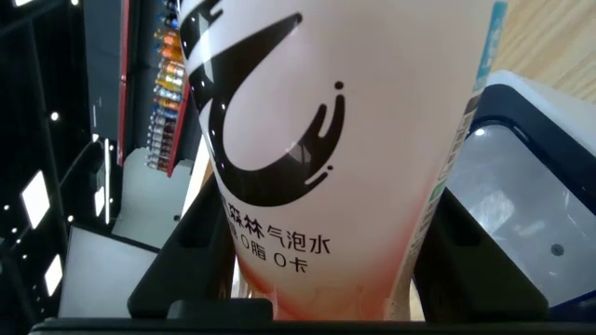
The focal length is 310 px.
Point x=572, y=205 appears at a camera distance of 3.9 in.
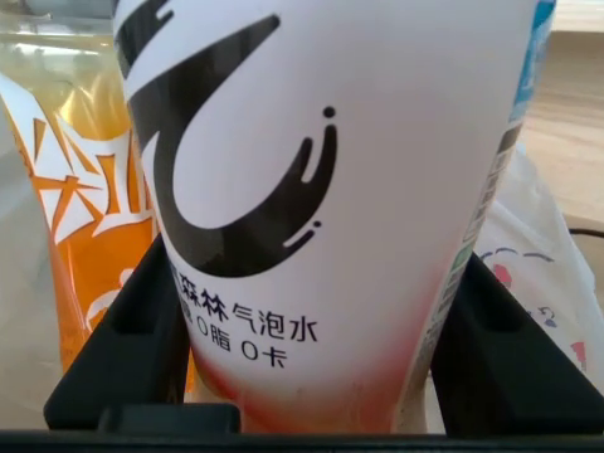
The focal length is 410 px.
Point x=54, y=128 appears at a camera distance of 4.3 in.
